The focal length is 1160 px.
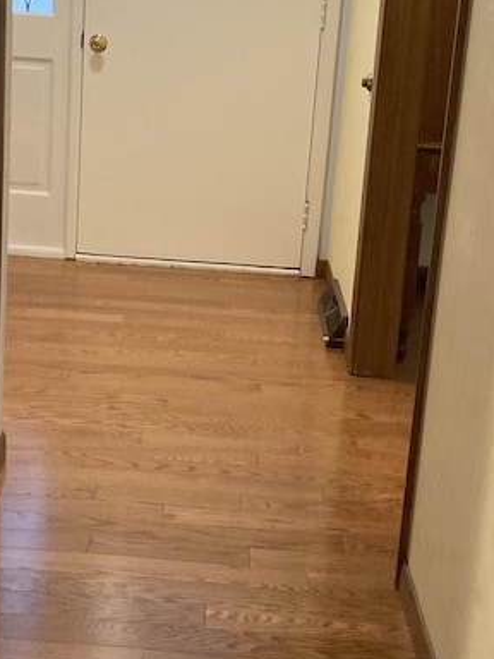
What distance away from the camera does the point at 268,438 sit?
2.95 m

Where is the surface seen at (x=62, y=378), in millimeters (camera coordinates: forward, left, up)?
(3190, 509, -134)

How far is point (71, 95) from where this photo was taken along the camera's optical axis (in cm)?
421

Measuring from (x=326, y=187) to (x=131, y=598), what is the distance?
7.95ft

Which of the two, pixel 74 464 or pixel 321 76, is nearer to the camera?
pixel 74 464

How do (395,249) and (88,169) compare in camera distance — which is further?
(88,169)

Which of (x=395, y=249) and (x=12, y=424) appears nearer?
(x=12, y=424)

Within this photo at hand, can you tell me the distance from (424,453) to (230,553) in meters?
0.47

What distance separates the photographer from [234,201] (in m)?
4.34

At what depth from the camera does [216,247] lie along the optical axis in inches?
173

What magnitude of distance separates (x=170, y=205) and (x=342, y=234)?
71cm

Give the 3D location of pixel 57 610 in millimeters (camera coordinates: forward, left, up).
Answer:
(2140, 348, -512)

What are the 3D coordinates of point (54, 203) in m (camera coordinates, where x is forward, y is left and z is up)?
(4.33, 0.73, 0.48)

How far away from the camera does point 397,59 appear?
3234 millimetres

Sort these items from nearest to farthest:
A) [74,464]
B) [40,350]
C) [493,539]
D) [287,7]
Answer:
[493,539], [74,464], [40,350], [287,7]

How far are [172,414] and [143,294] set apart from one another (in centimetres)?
105

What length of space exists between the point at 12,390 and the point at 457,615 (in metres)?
1.56

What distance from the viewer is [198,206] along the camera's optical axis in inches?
171

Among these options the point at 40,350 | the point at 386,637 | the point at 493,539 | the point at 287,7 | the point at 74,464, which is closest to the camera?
the point at 493,539

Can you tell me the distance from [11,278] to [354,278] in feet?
4.12

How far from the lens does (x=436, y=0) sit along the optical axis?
3.38 metres

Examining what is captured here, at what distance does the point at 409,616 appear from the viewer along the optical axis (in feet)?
7.21

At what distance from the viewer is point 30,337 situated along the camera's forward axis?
3.49 m
